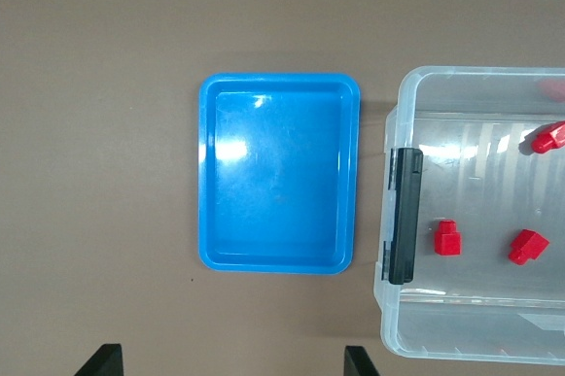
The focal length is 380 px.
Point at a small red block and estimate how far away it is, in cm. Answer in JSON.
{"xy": [550, 138], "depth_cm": 60.1}
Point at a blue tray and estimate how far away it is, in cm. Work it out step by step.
Pixel: (278, 157)
Edge pixels: (276, 271), (280, 74)
Size in the image = sqrt((280 - 276)**2 + (271 - 74)**2) = 197 px
True size ~ 32.9 cm
Distance from the camera = focal length * true size / size in the image = 380 * 32.9 / 197 = 63.5 cm
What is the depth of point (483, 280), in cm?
66.1
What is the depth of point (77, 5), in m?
0.642
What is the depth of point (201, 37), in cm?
63.8
